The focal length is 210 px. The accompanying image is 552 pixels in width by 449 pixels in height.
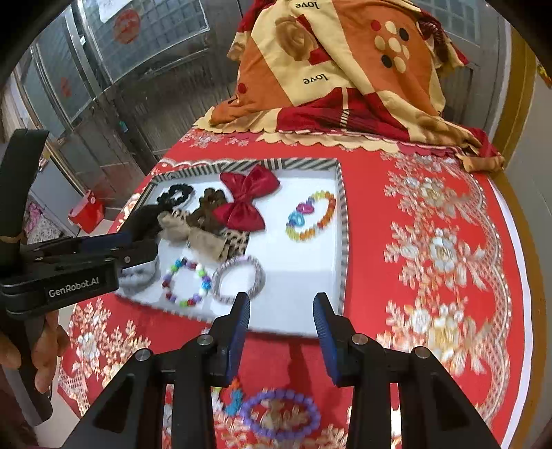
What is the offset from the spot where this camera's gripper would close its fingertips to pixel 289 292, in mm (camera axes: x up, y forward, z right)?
(-14, 91, 11)

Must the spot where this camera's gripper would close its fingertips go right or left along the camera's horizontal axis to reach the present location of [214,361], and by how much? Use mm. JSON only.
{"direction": "left", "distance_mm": 26}

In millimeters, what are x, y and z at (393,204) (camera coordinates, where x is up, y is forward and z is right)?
(56, 262, 161)

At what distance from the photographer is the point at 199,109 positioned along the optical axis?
70.0 centimetres

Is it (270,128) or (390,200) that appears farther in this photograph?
(270,128)

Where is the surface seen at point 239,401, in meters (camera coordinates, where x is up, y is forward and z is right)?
(-0.151, 0.162, -0.038)

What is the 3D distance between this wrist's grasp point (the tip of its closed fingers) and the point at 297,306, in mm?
88

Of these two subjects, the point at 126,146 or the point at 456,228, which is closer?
the point at 456,228

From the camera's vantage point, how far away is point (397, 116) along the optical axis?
32.7 centimetres

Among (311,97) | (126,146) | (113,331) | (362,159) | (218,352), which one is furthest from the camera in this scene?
(126,146)

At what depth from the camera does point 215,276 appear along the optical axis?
9.23 inches

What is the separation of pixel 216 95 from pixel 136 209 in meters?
0.619

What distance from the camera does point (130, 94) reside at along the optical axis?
0.635 m

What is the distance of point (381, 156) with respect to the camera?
1.050 feet

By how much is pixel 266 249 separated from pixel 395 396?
220 millimetres

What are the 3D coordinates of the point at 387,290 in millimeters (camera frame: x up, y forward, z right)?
(-49, 205, 118)

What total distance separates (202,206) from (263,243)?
0.106m

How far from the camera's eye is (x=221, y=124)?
45.6 centimetres

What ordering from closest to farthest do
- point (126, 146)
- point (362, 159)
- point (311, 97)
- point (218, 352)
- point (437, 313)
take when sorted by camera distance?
point (218, 352), point (437, 313), point (362, 159), point (311, 97), point (126, 146)

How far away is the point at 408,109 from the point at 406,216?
0.826 ft

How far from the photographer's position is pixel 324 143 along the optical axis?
35.4cm

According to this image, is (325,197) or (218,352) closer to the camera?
(218,352)

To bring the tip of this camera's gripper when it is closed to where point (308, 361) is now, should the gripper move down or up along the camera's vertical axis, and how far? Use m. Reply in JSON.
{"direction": "down", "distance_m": 0.076}

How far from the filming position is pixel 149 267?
244 millimetres

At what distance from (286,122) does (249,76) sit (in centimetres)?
17.6

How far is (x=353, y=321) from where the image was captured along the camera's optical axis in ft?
0.643
